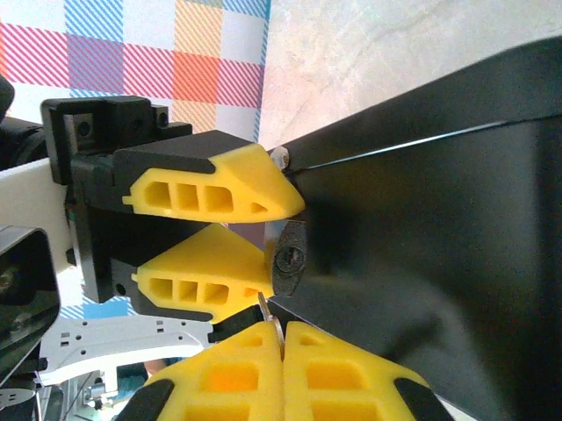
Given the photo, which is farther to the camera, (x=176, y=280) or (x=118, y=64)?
(x=118, y=64)

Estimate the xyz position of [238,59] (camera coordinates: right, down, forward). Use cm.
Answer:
(-7.8, -30.9, 69.4)

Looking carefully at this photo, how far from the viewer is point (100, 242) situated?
0.482ft

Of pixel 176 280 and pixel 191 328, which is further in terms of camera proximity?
pixel 191 328

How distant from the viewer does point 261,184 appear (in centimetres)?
12.9

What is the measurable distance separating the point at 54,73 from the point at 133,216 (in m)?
0.576

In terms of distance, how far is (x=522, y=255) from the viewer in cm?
7.3

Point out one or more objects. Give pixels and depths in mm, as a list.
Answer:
- keyhole (288,257): 131 mm

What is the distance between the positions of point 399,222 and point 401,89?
27.8 centimetres

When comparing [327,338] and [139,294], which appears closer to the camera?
[327,338]

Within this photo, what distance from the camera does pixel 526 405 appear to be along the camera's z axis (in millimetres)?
74

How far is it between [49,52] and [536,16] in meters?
0.665

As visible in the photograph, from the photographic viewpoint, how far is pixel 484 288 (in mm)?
80

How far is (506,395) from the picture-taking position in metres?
0.077

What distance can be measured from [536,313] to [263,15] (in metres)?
0.748

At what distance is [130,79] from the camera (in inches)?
24.82

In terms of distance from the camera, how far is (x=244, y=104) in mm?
727

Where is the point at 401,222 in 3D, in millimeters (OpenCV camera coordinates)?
(37, 3, 102)
